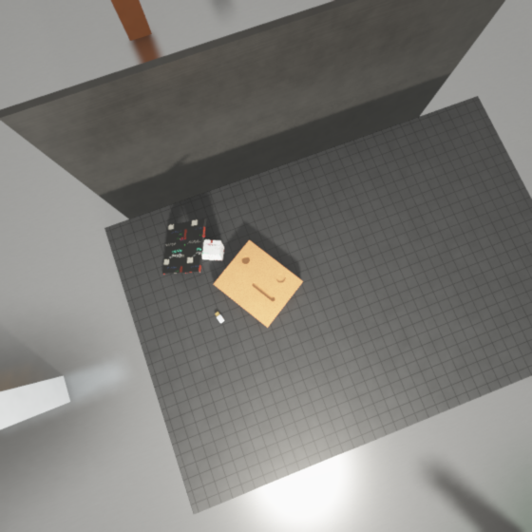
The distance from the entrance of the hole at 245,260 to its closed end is 1 centimetre.
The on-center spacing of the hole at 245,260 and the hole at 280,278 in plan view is 12 centimetres.
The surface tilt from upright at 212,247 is 90 degrees.
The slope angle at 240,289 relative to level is 0 degrees.
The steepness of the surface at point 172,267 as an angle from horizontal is 38 degrees.
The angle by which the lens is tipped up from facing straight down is 9 degrees.
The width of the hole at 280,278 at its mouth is 3 centimetres.
